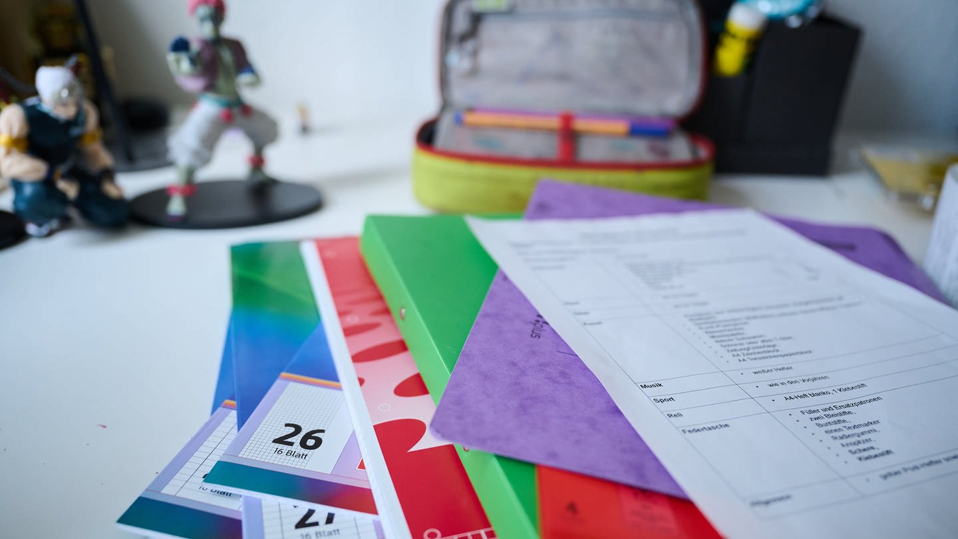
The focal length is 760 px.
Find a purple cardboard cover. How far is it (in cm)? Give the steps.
Pixel: (554, 380)
Opposite edges: (435, 430), (875, 230)
Span in the image = √((875 - 435)² + (430 - 230)²) = 483 px
Actual span ≈ 22.5 cm
Distance from the camera = focal length · actual span / span in the image = 760 · 22.5 / 483 = 35.4 cm
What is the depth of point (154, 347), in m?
0.439
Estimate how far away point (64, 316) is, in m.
0.462
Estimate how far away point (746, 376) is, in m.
0.365
